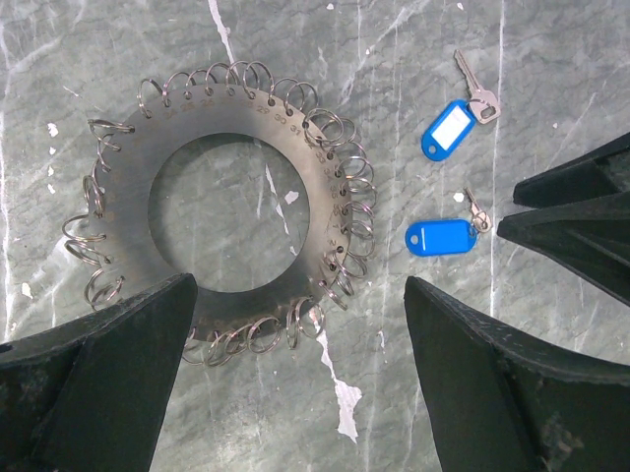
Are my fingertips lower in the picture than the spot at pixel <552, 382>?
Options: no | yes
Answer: no
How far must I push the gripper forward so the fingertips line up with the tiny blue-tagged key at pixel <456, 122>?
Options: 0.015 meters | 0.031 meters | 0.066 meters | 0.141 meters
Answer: 0.141 meters
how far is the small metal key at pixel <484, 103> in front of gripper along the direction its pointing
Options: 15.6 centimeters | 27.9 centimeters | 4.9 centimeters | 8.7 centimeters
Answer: 15.6 centimeters
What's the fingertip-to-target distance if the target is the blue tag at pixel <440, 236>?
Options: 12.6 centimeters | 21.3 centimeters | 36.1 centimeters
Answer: 12.6 centimeters
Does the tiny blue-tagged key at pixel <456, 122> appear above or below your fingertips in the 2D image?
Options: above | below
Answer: above
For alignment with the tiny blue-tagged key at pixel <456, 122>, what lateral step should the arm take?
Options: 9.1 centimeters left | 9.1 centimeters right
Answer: 9.1 centimeters right
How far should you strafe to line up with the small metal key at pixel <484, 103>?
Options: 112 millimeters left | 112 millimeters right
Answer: 112 millimeters right
